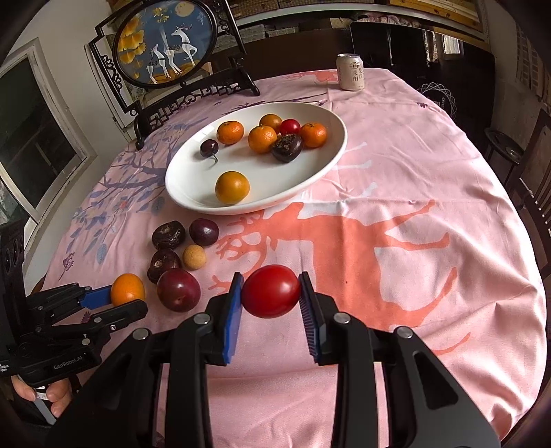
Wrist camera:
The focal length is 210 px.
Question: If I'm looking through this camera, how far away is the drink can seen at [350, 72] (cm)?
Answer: 36.2 centimetres

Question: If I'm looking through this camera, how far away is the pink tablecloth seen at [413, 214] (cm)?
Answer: 17.5 centimetres

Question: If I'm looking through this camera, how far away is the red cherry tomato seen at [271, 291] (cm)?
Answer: 10.5 centimetres

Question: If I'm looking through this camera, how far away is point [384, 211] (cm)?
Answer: 18.7 centimetres

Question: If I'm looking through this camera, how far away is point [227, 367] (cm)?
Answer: 13.6 centimetres

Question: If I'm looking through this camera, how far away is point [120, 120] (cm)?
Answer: 109.9 centimetres

